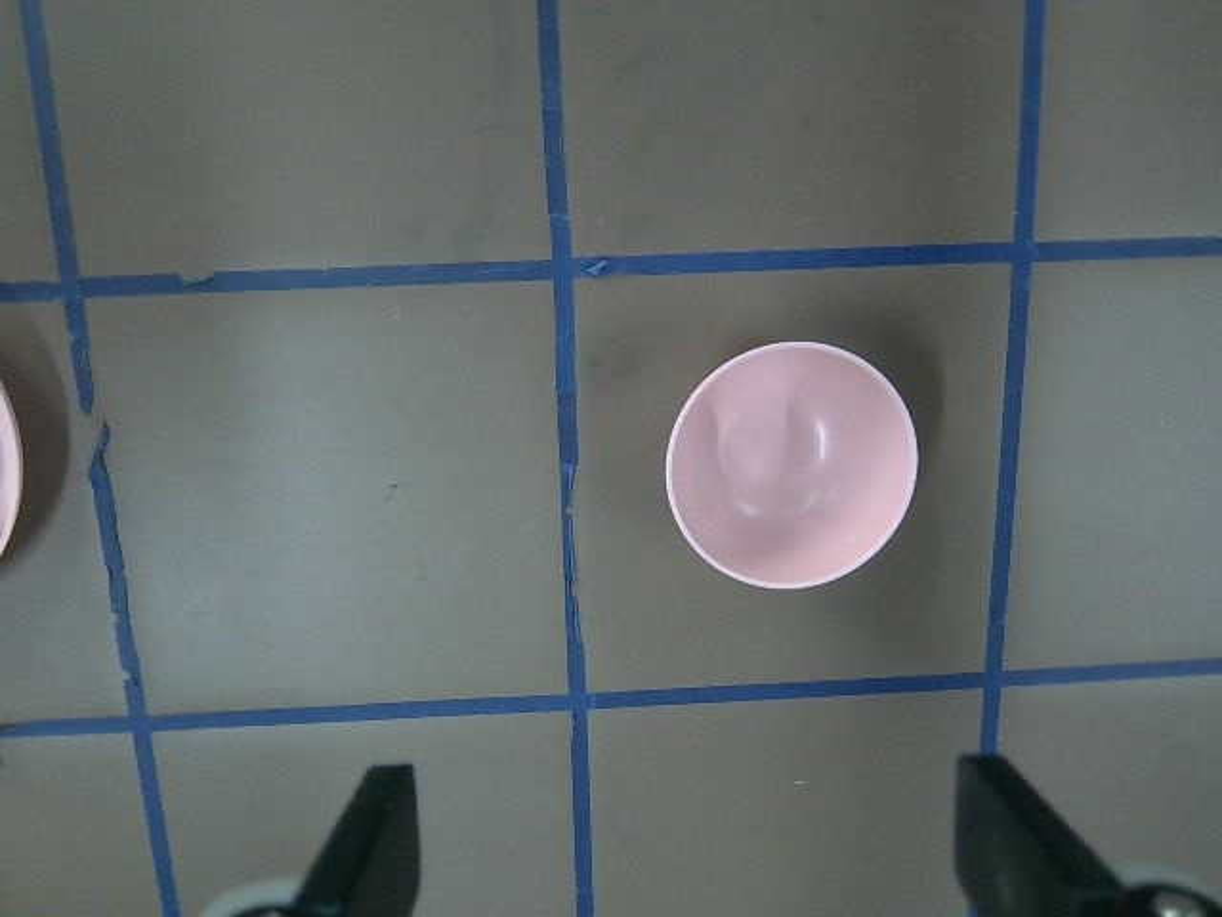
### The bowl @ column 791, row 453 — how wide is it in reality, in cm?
Approx. 11.7 cm

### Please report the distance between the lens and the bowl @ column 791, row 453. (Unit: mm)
Approx. 466 mm

